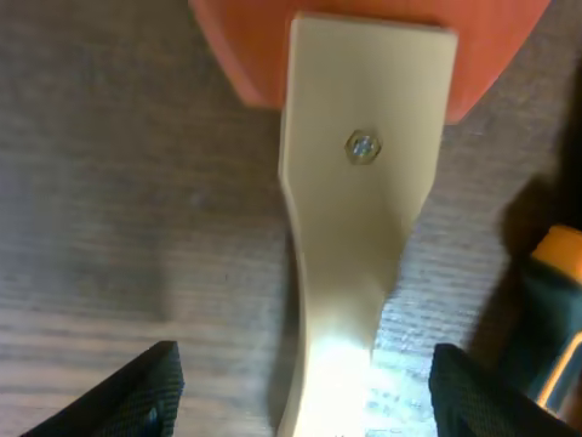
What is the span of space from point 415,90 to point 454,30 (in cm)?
1.6

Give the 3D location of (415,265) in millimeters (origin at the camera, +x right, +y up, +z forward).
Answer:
(35, -13, 111)

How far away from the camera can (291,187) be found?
0.087 m

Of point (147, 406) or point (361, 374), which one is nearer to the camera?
point (147, 406)

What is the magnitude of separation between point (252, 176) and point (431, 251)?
0.177ft

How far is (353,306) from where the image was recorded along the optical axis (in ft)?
0.311

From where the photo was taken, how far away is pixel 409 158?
86 millimetres

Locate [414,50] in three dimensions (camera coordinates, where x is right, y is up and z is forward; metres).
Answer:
(0.026, 0.035, 0.081)

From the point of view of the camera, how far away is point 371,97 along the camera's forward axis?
0.083 metres

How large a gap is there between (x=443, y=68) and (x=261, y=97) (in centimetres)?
3.9

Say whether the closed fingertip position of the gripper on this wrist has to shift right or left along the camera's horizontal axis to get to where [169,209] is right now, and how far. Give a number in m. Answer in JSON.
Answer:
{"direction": "left", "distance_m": 0.034}

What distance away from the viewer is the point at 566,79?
0.100 meters

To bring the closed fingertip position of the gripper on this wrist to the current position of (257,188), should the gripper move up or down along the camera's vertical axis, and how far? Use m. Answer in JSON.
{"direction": "up", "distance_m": 0.042}

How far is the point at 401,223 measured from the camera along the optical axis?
0.090m

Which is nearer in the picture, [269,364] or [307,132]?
[307,132]

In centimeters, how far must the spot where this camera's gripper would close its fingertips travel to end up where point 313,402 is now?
1.5

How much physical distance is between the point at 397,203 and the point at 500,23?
0.046m

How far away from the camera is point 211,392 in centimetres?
11.7

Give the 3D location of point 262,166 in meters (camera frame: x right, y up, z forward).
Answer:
(-0.007, 0.013, 0.101)

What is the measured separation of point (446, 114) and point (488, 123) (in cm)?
2.1

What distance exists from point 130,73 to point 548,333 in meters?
0.123

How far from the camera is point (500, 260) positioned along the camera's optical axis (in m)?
0.112

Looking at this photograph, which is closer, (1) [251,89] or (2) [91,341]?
(1) [251,89]

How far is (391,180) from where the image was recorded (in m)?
0.087

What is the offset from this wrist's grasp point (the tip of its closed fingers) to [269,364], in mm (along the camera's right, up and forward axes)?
(-8, -8, 21)
